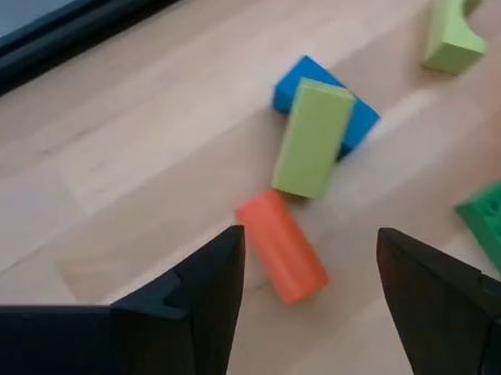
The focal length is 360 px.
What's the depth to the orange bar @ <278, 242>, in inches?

7.6 inches

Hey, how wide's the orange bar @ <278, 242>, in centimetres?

2.7 centimetres

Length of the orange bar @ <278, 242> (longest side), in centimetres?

6.0 centimetres

